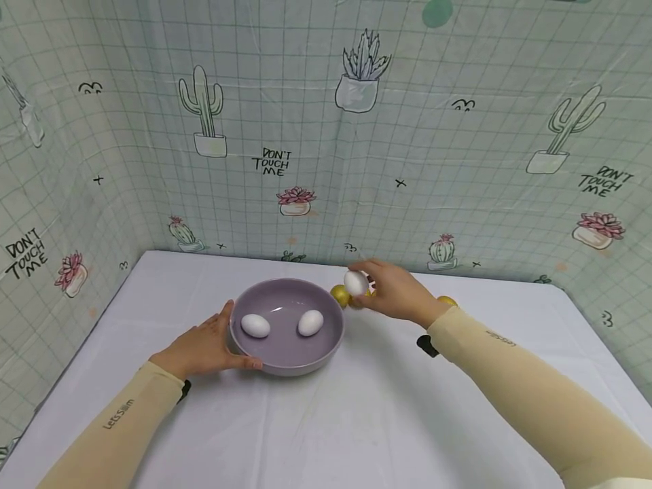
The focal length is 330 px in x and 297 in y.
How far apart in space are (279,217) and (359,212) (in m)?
0.174

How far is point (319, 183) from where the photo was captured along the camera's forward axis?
2.198 feet

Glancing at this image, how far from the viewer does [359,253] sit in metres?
0.822

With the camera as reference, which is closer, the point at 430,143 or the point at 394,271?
the point at 394,271

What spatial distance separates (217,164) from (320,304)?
0.357 meters

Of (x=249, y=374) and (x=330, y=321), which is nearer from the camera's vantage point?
(x=249, y=374)

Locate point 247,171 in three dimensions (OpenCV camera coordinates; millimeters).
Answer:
(-149, -156, 619)

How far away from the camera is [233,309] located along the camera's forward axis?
584 millimetres

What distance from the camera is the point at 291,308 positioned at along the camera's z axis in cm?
63.9

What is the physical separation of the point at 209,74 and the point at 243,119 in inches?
3.47

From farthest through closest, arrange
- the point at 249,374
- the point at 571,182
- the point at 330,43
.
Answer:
the point at 571,182 → the point at 249,374 → the point at 330,43

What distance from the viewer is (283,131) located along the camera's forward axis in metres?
0.572

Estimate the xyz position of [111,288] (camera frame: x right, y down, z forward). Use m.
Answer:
(-0.430, 0.100, 0.617)

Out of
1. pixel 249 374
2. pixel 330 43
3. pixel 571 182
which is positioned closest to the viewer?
pixel 330 43

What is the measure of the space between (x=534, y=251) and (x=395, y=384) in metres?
0.489

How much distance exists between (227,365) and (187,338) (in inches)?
2.99

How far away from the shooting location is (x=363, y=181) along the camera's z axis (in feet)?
2.221

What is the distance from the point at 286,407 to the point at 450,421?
0.268 m

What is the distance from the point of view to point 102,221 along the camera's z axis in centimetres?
58.7

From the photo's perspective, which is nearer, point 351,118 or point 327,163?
point 351,118

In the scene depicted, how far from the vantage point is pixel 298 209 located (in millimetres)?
711

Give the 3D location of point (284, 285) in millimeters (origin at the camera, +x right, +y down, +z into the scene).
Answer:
(-79, 87, 631)

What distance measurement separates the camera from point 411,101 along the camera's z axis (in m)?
0.562
